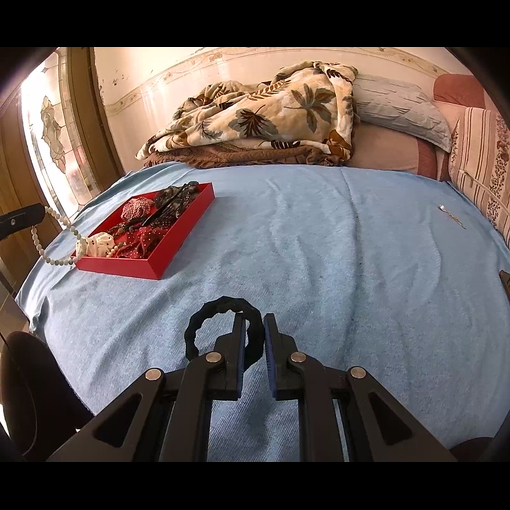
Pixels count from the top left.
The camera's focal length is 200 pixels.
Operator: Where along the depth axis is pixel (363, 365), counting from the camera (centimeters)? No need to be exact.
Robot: It's about 13 cm away.
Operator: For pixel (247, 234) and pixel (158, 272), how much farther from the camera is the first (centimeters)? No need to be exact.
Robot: It's 5 cm deeper.
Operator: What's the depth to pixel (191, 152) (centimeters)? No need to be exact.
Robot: 62 cm.
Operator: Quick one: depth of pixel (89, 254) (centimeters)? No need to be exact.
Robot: Around 26 cm.
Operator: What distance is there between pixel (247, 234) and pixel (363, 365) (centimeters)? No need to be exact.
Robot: Around 22 cm, point to point.
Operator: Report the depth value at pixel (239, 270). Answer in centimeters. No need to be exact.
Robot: Close to 23 cm.
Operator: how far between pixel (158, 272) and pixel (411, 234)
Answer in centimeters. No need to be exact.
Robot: Straight line: 37 cm.
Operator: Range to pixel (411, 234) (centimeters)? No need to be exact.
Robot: I'd say 23 cm.
